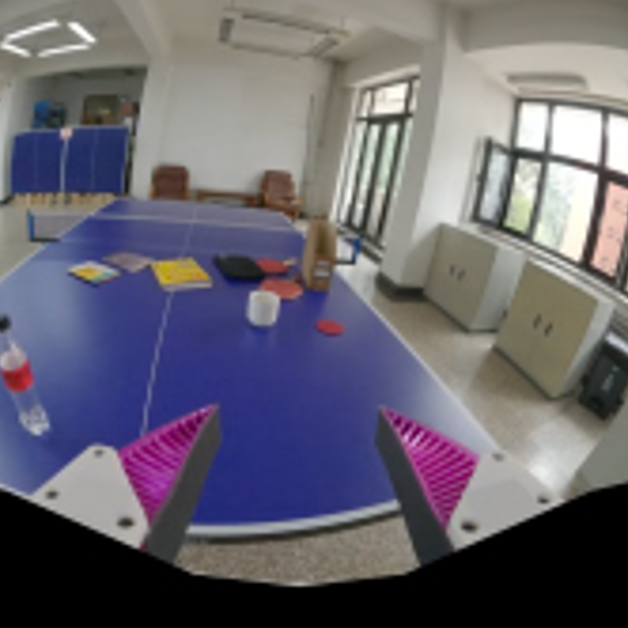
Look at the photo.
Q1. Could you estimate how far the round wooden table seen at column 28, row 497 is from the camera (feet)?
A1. No round wooden table in view, so I can't say.

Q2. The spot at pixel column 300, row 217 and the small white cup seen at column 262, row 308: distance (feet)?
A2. 21.3 ft

